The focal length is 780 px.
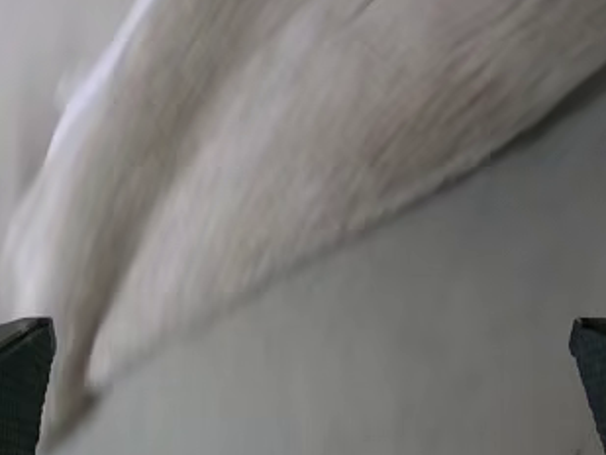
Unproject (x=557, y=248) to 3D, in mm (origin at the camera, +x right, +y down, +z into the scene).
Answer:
(36, 3, 113)

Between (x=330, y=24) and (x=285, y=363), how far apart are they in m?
0.070

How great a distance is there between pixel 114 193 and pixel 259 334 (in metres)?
0.073

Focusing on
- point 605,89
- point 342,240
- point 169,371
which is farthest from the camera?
point 169,371

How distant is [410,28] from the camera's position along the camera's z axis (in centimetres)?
13.1

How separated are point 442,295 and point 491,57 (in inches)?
1.52

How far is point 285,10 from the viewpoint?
163 millimetres

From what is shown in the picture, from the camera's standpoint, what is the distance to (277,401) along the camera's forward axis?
0.553 feet

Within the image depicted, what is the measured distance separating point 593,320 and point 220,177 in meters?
0.099

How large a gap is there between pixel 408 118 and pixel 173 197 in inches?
3.39

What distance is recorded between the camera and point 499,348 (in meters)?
0.121

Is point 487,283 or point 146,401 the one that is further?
point 146,401

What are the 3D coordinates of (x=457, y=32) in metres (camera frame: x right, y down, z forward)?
(0.024, -0.030, 0.122)

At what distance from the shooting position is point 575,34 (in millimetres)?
109

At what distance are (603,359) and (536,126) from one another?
0.117 ft

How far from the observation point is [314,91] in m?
0.154

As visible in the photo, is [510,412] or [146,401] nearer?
[510,412]

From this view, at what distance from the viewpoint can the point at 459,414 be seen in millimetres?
127

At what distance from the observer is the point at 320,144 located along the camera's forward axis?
0.153 m

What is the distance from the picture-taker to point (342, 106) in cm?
14.7

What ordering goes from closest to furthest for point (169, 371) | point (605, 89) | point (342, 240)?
point (605, 89) < point (342, 240) < point (169, 371)

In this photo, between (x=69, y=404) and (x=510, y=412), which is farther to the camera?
(x=69, y=404)

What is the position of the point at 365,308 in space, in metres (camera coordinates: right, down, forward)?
(0.012, 0.015, 0.145)
